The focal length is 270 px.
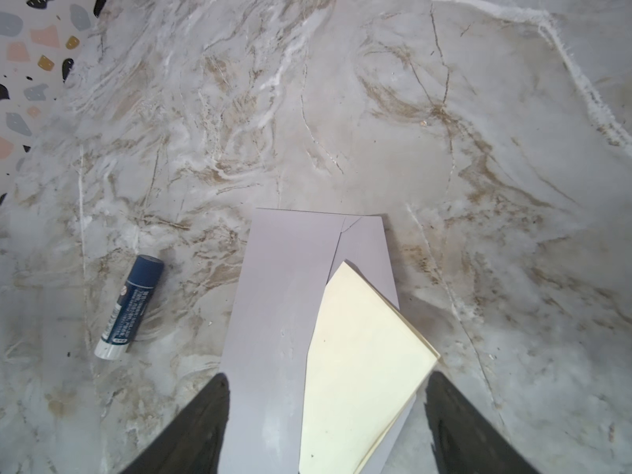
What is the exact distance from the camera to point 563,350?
152mm

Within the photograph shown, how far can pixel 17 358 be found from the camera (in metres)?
0.365

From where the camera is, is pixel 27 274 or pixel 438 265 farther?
pixel 27 274

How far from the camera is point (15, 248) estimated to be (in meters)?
0.433

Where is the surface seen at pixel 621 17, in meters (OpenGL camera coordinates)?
(0.216, 0.145, -0.177)

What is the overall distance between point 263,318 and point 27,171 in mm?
531

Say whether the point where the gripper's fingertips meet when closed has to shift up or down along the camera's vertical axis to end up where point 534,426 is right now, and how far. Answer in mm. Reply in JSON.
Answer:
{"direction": "down", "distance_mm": 54}

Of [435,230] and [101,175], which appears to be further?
[101,175]

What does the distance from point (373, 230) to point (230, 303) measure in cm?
14.7

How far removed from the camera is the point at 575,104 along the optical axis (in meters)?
0.177

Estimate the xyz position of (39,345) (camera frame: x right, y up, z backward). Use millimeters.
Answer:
(-347, -127, -354)

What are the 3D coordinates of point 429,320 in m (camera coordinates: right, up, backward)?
(0.080, -0.055, -0.184)

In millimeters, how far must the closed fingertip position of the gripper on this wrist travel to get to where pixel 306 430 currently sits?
137

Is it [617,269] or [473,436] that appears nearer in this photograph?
[473,436]

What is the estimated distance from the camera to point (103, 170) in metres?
0.386

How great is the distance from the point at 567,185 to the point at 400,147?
0.115 m

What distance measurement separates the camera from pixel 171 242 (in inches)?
11.89

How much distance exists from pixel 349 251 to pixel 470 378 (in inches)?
4.51

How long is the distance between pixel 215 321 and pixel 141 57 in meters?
0.406

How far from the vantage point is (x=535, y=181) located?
0.579 feet

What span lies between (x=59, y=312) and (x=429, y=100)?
0.481m

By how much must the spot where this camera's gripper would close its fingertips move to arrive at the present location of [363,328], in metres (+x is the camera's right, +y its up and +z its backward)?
(0.032, -0.014, -0.103)

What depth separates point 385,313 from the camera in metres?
0.189

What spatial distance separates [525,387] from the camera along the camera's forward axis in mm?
156

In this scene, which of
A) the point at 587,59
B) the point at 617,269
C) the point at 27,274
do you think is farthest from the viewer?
the point at 27,274

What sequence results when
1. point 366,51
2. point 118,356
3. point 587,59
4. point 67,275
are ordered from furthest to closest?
1. point 67,275
2. point 118,356
3. point 366,51
4. point 587,59

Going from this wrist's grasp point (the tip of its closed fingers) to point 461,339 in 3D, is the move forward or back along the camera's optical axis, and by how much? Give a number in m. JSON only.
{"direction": "forward", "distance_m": 0.079}
